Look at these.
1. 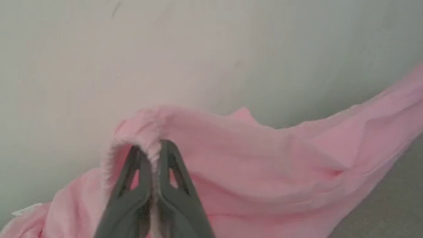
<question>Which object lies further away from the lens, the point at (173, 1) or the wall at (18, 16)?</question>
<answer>The point at (173, 1), by depth.</answer>
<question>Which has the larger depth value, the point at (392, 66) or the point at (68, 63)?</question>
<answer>That would be the point at (392, 66).</answer>
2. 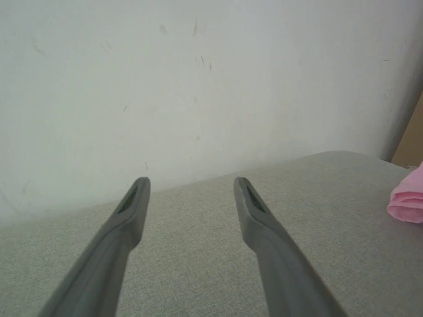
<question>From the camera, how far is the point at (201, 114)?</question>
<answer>That's 49.2 cm.</answer>
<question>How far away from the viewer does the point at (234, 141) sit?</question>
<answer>The depth is 57.2 cm.</answer>
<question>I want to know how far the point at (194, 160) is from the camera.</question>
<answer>53.6 cm.</answer>
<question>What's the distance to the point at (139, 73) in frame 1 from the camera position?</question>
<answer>Depth: 30.9 cm.</answer>
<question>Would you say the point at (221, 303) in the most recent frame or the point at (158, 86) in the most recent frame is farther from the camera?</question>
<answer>the point at (158, 86) in the most recent frame</answer>
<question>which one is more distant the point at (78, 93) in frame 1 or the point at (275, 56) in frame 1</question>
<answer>That's the point at (275, 56) in frame 1.</answer>
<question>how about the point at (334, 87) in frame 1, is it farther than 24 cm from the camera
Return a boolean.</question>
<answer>True</answer>
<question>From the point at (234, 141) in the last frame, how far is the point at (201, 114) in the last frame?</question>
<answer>Close to 12.8 cm.</answer>
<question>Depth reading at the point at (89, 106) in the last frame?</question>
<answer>I'd estimate 37.7 cm.</answer>
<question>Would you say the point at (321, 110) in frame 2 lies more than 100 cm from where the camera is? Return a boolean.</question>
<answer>False</answer>
